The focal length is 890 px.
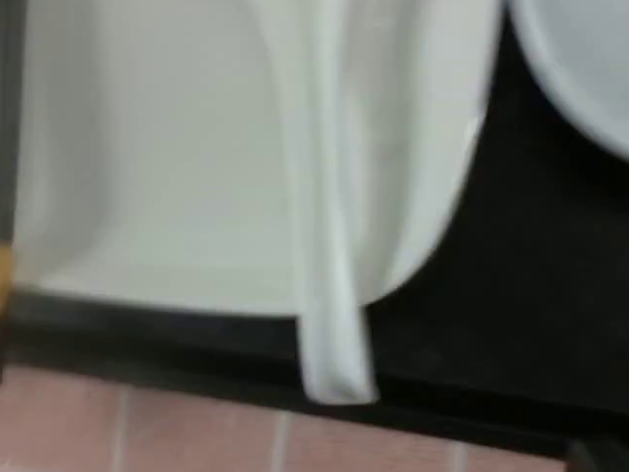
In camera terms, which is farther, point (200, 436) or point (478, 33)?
point (200, 436)

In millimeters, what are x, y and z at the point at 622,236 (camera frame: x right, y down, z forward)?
(75, 0, 218)

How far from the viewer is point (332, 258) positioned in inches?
8.72

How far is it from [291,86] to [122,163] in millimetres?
53

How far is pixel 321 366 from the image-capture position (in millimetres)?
225

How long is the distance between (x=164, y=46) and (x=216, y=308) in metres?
0.075

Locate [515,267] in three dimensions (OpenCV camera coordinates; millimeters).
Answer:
(51, 8, 225)

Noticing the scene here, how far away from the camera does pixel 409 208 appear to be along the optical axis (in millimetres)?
216

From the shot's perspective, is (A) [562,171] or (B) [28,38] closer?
(A) [562,171]

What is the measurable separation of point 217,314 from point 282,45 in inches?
2.95

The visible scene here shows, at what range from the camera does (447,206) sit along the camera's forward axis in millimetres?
208

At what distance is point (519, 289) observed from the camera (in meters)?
0.225

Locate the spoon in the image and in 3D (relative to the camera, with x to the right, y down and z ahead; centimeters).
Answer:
[318, 197], at (0.1, -1.0, 23.3)

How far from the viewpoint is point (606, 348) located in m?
0.220

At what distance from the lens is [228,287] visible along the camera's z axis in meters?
0.227

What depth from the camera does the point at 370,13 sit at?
0.230 metres

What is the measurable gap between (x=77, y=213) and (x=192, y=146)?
0.127 ft

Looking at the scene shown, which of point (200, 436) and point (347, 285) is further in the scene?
point (200, 436)
